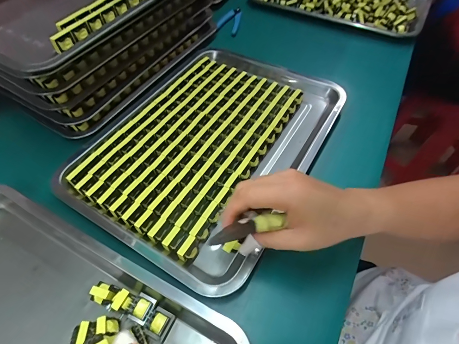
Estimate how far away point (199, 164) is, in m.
0.39
